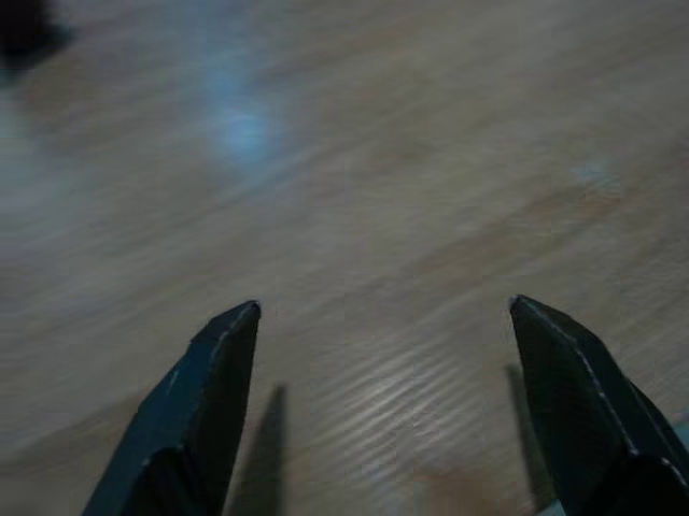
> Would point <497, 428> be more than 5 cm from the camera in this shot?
yes
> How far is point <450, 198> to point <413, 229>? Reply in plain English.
The direct distance between point <450, 198> and point <413, 229> works out to 2.2 cm.
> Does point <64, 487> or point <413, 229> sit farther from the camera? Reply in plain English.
Given point <64, 487> and point <413, 229>, the farther one from the lens is point <413, 229>.
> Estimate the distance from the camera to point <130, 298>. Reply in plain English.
The distance between the lens and point <130, 298> is 15.6 cm.
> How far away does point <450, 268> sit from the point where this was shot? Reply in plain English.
The camera's distance to point <450, 268> comes out to 15.7 cm.
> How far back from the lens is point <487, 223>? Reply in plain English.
Seen from the camera, point <487, 223> lies at a depth of 16.7 cm.
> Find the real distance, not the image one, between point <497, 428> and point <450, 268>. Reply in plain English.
The actual distance between point <497, 428> and point <450, 268> is close to 5.6 cm.
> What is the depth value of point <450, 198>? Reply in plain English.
The distance from the camera to point <450, 198> is 17.6 cm.
